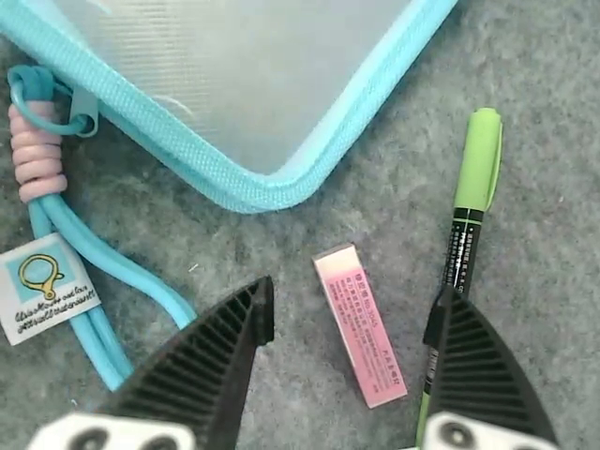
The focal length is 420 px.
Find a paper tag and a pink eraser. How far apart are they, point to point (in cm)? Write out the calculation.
Paper tag: pixel (46, 277), depth: about 14.8 cm
Pink eraser: pixel (360, 324), depth: about 15.9 cm
Gap in the image plane: about 11.3 cm
Depth gap = 15.9 - 14.8 = 1.1 cm
Distance = sqrt(gap in the image plane^2 + depth gap^2) = sqrt(11.3^2 + 1.1^2) = 11.4 cm
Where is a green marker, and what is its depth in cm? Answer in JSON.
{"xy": [464, 253], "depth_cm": 17.3}
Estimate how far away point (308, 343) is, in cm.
16.8
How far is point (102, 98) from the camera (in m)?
0.135
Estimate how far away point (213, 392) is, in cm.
8.6
